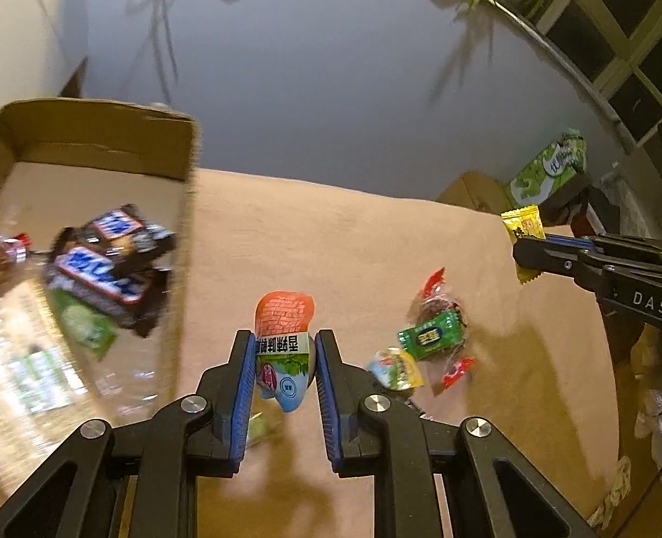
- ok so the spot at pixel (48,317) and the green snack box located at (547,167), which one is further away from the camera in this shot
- The green snack box located at (547,167)
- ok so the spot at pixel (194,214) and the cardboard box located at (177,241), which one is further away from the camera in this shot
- The spot at pixel (194,214)
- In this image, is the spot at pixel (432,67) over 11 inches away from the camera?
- Yep
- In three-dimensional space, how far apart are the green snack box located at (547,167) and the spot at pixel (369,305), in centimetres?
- 83.1 centimetres
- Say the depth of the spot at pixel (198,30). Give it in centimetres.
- 42.5 centimetres
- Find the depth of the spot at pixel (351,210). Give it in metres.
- 0.278 metres
